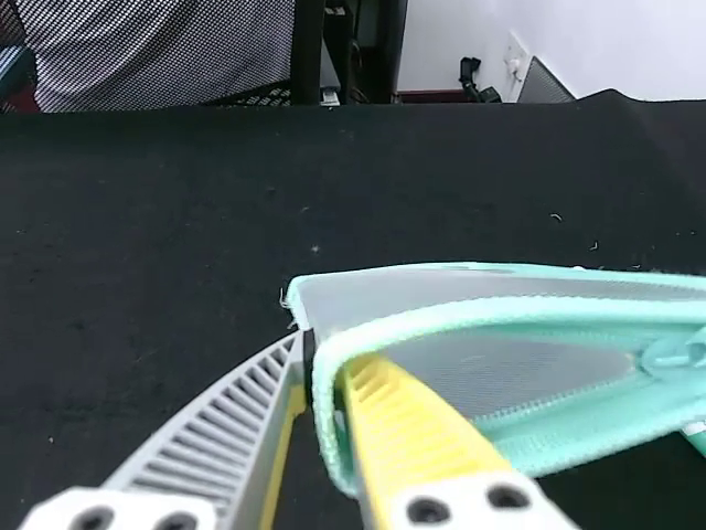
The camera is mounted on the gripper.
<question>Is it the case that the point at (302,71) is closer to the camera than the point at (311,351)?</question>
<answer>no</answer>
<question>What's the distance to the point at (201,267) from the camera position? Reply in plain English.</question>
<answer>32.4 centimetres from the camera.</answer>
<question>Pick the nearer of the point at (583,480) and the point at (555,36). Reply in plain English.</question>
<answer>The point at (583,480), by the look of it.</answer>
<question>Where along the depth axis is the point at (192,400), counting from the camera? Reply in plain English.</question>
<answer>It's about 26.2 centimetres away.</answer>
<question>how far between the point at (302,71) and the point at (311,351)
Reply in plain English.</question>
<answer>roughly 59.4 centimetres</answer>
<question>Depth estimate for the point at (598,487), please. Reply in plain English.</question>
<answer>That's 24.1 centimetres.</answer>
